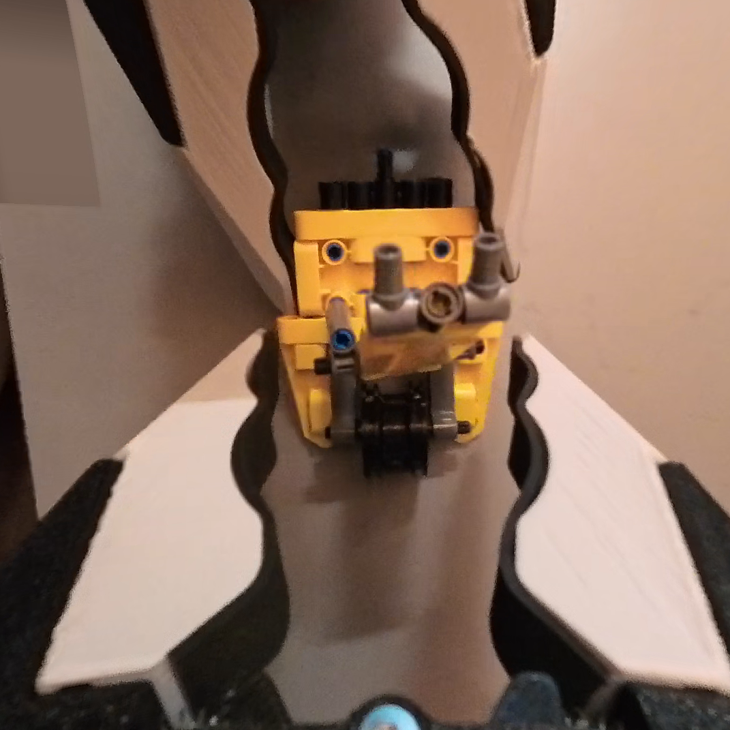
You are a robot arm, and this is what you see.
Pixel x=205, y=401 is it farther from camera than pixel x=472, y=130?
No
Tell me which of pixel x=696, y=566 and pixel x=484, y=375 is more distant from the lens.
pixel x=484, y=375
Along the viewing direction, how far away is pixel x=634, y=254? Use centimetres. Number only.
19.1
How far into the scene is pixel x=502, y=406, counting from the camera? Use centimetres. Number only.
19.0
